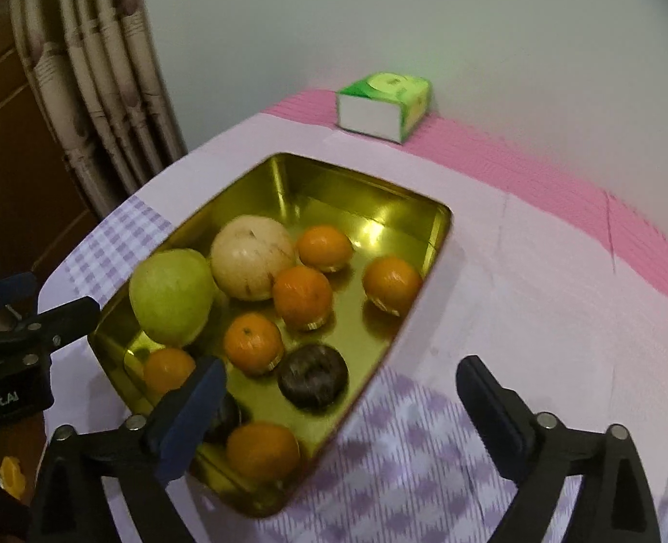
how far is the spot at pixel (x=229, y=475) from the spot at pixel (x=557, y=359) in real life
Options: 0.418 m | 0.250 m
0.250 m

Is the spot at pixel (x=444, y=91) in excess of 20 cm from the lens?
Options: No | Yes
Yes

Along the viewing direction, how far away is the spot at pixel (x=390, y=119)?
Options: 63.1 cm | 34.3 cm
34.3 cm

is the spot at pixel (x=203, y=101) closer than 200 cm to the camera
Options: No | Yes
Yes

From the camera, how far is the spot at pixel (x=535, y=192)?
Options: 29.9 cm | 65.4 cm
29.9 cm

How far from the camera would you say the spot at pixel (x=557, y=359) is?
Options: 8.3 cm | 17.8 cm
17.8 cm

